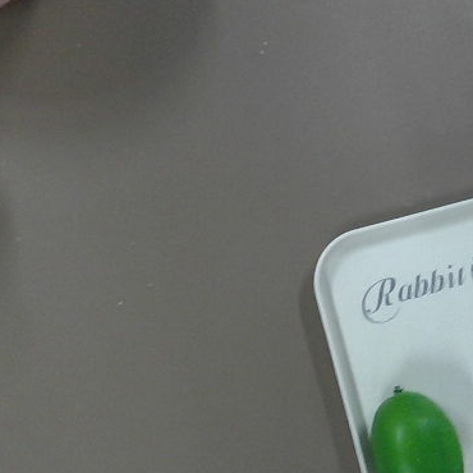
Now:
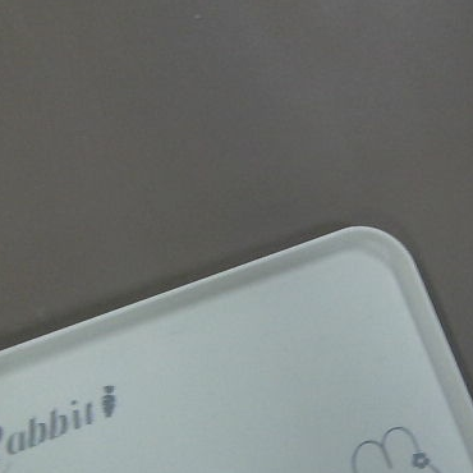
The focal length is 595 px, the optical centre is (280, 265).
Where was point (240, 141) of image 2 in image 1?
out of view
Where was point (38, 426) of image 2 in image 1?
[422, 282]
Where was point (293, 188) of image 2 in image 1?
out of view
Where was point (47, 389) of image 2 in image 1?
[429, 253]
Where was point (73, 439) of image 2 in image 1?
[447, 295]
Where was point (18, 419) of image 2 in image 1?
[408, 275]
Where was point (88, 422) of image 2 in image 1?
[460, 283]
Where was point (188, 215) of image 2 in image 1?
out of view
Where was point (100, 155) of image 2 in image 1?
[472, 72]
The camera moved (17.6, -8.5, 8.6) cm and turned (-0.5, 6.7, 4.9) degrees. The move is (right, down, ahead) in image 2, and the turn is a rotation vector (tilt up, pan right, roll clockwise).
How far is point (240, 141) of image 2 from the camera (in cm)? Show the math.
Match in image 1: out of view, so can't triangulate
Depth by eye ≈ 36.0 cm
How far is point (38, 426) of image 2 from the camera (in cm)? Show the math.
Match in image 1: (422, 282)
Lens distortion: small
With the camera's turn undone = (422, 282) rotated by (0.5, -6.7, -4.9) degrees = (351, 268)
Disparity in x = 351 - 38 = 313 px
Pixels from centre = 351 - 280 = 71 px
Depth = (focal length · move right - pixels from centre · move ahead) / disparity = (595 · 17.6 - 71 · 8.6) / 313 = (10472 - 610.6) / 313 = 9861.4 / 313 = 31.5 cm
